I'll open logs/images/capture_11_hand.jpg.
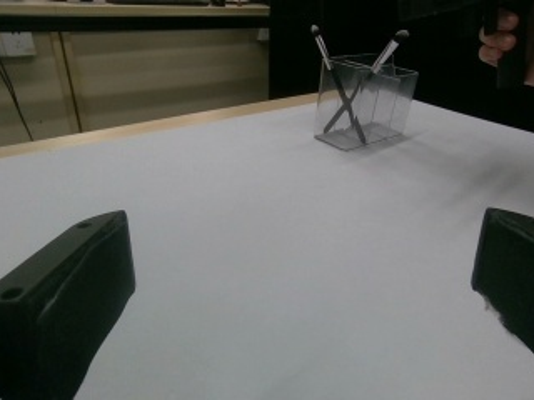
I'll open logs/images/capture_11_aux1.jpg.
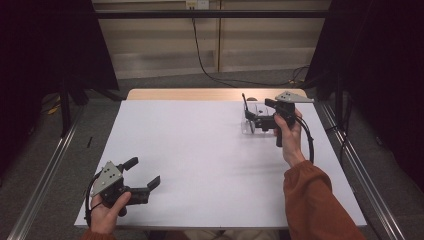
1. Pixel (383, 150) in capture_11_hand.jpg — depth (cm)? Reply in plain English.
Maybe 45.6 centimeters.
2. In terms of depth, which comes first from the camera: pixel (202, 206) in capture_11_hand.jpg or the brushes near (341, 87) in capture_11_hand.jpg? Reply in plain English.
Going with pixel (202, 206) in capture_11_hand.jpg.
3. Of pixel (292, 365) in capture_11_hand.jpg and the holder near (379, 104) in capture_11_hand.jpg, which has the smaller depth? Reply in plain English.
I'd say pixel (292, 365) in capture_11_hand.jpg.
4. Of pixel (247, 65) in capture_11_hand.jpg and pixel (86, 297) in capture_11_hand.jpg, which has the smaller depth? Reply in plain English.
Should be pixel (86, 297) in capture_11_hand.jpg.
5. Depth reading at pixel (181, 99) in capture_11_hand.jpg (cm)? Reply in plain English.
Roughly 164.1 centimeters from the viewpoint.
